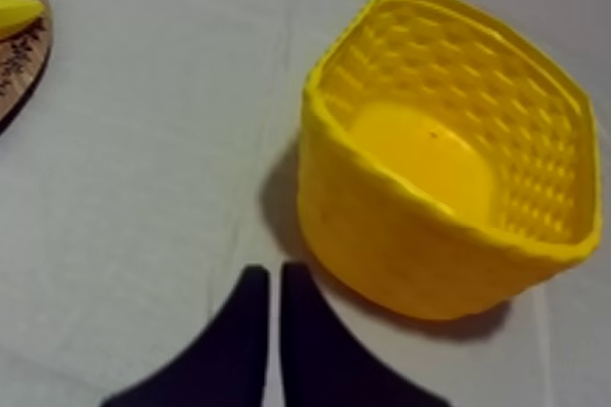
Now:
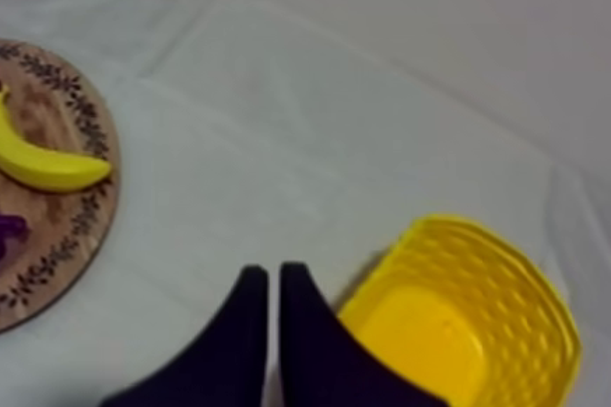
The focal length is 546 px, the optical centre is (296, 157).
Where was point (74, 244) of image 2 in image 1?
[6, 83]
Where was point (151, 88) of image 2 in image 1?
out of view
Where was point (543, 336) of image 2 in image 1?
[542, 110]
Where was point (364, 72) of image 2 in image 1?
out of view
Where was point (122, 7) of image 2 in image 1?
out of view
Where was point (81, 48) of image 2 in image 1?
out of view
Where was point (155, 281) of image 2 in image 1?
[102, 113]
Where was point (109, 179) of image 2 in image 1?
[41, 25]
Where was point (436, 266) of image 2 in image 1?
[408, 67]
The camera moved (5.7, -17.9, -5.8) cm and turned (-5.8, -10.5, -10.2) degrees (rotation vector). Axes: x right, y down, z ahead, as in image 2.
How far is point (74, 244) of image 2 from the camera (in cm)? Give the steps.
In image 1: (6, 83)
Lens distortion: too large to triangulate
Depth by eye ≈ 40.1 cm
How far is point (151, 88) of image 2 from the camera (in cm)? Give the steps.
In image 1: out of view, so can't triangulate
Depth by eye ≈ 50.8 cm
